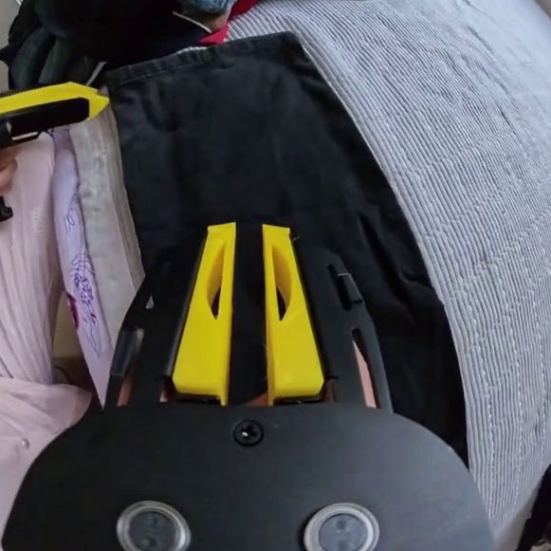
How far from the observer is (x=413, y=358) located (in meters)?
0.253

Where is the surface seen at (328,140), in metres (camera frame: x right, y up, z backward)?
(0.062, 0.146, -0.265)

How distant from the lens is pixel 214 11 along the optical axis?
219 millimetres

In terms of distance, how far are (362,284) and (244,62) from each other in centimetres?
30.0

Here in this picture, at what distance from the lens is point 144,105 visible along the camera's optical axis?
24.4 cm

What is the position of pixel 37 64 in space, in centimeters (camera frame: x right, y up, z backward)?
(-29.7, 24.6, -16.9)

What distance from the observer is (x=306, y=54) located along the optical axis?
0.271 m

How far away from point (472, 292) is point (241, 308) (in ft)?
0.932

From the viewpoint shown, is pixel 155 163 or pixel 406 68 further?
pixel 406 68

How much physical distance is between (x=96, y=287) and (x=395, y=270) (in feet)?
1.043

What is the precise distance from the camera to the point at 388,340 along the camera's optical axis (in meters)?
0.253

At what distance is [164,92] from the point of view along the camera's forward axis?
0.815 ft

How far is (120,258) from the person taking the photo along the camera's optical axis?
25.0 centimetres

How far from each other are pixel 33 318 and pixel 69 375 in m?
0.259

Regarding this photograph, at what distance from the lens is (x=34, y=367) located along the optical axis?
0.300m

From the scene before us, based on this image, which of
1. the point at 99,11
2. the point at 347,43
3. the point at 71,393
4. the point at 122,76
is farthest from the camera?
the point at 71,393

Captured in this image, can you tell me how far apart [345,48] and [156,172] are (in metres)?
0.332

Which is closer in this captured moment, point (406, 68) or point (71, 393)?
point (406, 68)

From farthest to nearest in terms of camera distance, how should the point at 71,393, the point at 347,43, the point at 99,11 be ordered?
the point at 71,393 > the point at 347,43 > the point at 99,11

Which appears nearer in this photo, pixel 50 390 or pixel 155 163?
pixel 155 163

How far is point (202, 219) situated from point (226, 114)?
12.7cm

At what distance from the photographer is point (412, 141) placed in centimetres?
29.1

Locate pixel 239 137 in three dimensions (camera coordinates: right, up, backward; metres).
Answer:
(-0.038, 0.146, -0.256)
